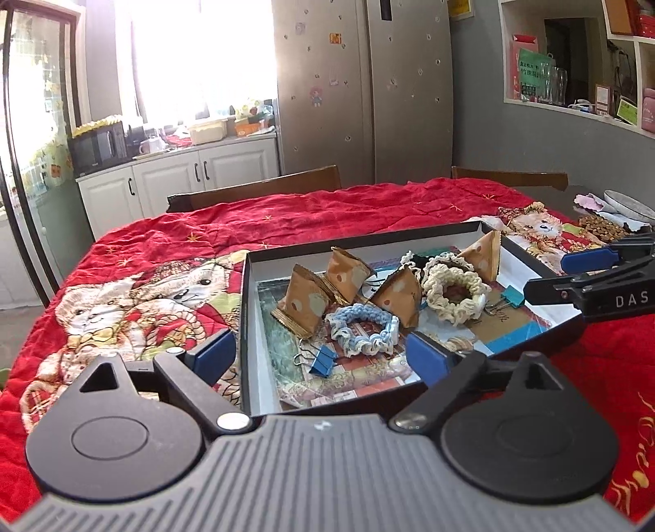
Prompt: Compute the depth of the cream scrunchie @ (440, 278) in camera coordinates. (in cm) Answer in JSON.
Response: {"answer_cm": 27.4}

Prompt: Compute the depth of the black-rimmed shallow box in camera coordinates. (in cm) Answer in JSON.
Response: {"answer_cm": 21.6}

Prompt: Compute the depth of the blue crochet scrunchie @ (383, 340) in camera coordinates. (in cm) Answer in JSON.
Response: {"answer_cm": 23.9}

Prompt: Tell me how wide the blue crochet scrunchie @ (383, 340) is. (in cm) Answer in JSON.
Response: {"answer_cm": 5.7}

